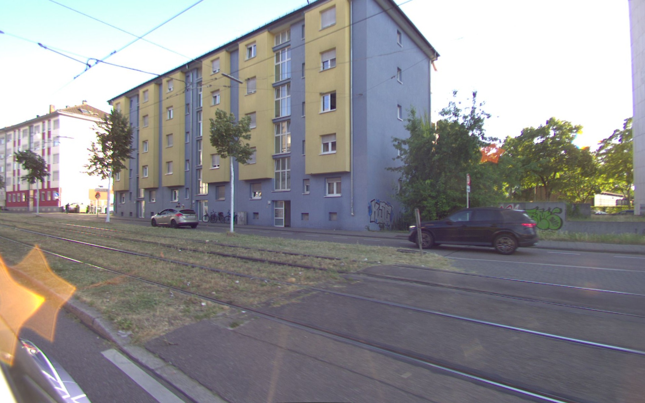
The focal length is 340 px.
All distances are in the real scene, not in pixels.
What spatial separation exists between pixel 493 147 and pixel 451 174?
9.20 feet

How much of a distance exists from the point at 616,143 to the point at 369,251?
145 feet

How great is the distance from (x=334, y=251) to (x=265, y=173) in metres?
16.0

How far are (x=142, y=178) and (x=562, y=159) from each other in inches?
1844

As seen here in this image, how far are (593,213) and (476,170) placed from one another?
484 inches

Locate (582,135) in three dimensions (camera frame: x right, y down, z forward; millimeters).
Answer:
(29910, -7128, 37806)

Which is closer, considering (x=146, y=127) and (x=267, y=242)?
(x=267, y=242)

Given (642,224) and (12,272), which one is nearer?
(12,272)

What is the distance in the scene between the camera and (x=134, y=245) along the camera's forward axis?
448 inches

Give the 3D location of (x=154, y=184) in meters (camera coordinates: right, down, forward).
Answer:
(-17.82, -1.69, 36.59)

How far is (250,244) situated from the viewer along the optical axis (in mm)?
12466

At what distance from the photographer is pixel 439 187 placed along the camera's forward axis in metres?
18.8

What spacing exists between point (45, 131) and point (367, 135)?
62.0 meters

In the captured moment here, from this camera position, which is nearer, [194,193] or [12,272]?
[12,272]

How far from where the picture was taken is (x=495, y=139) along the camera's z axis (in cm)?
1821

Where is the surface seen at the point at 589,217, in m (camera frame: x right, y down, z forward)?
(19.25, 1.18, 23.73)

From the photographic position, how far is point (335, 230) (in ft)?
71.4

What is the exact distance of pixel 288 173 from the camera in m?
25.7

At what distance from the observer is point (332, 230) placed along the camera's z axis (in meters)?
21.9

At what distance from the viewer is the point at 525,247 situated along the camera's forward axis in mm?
11478

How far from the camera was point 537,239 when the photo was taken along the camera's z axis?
11312 millimetres

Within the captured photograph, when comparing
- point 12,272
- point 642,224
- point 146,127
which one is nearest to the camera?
point 12,272

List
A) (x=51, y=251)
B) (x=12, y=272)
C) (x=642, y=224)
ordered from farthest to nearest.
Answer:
(x=642, y=224)
(x=51, y=251)
(x=12, y=272)
